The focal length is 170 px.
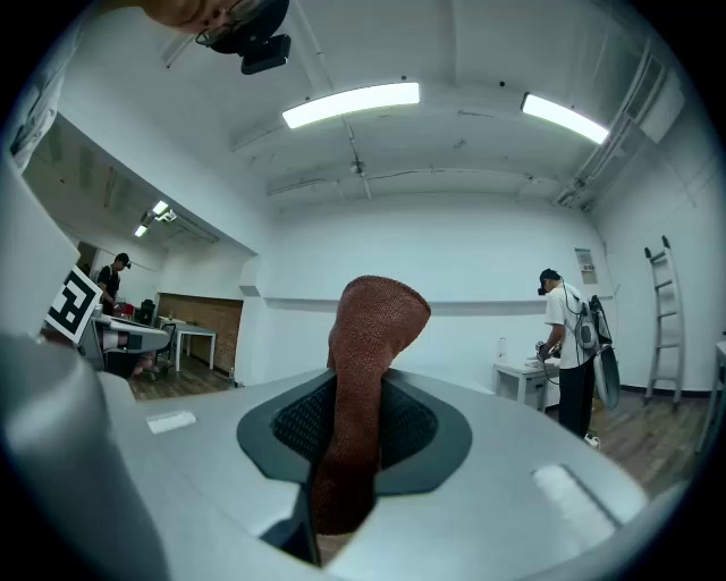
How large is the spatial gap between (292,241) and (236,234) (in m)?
0.80

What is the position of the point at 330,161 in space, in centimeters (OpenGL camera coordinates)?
(-42.1, 169.1, -200.9)

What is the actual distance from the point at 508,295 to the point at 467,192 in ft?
5.03

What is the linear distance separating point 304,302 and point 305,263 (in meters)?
0.53

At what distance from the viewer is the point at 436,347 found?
5.801 feet

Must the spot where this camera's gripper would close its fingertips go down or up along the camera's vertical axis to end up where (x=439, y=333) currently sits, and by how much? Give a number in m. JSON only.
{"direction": "down", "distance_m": 0.478}

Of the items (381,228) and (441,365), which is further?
(381,228)

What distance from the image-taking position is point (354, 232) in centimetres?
225.1

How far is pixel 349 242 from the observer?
87.36 inches

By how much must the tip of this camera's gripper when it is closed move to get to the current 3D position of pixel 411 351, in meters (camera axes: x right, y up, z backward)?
(0.565, -0.682, -1.714)

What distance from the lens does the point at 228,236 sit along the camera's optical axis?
1.84 meters

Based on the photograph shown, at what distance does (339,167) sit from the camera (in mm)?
2080

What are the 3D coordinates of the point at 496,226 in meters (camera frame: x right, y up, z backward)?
(1.756, 0.780, -1.831)

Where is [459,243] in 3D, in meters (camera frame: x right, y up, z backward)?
(1.196, 0.520, -1.886)

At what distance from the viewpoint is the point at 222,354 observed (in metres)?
2.37

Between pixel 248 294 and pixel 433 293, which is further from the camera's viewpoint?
pixel 248 294

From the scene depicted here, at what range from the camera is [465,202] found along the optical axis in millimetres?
2014

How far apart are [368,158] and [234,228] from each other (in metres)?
1.99

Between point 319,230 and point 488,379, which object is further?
point 319,230

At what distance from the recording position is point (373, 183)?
2.15 metres

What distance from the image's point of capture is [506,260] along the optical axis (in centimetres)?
169.7

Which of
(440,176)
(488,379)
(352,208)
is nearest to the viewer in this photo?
(488,379)

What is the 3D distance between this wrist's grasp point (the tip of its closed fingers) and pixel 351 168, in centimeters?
210.5

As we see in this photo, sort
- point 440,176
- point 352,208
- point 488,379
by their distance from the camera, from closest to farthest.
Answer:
point 488,379
point 440,176
point 352,208

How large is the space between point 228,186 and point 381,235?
2.12 m

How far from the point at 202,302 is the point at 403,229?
4073mm

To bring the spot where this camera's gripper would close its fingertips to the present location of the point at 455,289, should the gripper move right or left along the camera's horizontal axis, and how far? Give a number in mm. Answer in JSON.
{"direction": "right", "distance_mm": 1045}
